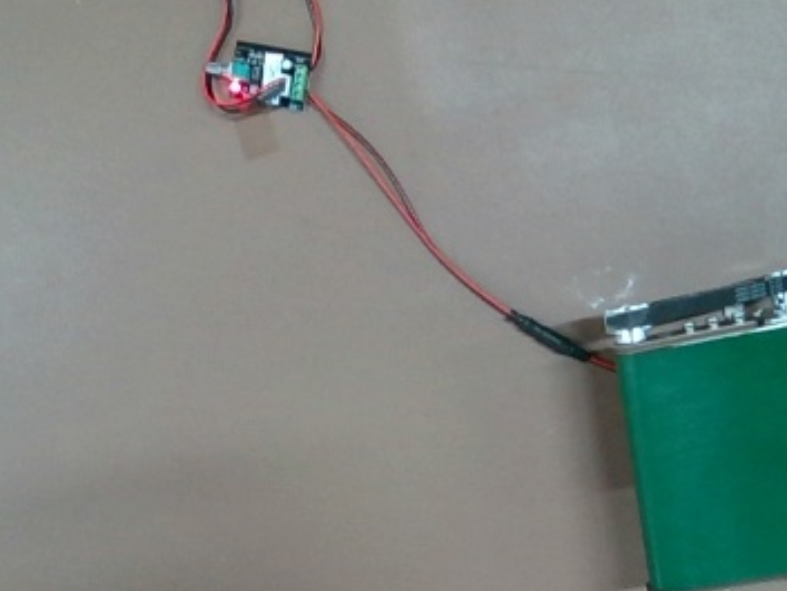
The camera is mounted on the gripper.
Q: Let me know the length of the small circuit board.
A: Maybe 4.9 centimeters.
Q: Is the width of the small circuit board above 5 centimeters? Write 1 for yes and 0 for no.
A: 0
